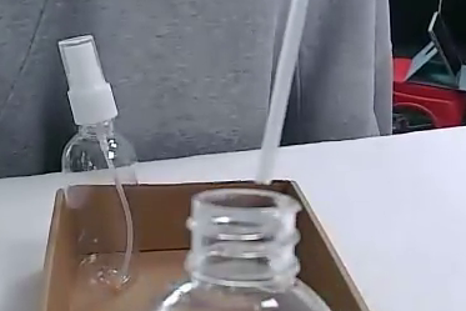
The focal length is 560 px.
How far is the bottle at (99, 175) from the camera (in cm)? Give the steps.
Physical size ≈ 15.2 cm
Edges: (96, 51), (103, 284)
Apparent size = √((103 - 96)² + (284 - 51)²) = 233 px
Distance from the camera = focal length · physical size / apparent size = 560 · 15.2 / 233 = 36.5 cm
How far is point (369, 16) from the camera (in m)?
0.60
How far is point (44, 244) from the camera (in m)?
0.43
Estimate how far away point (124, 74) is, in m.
0.53
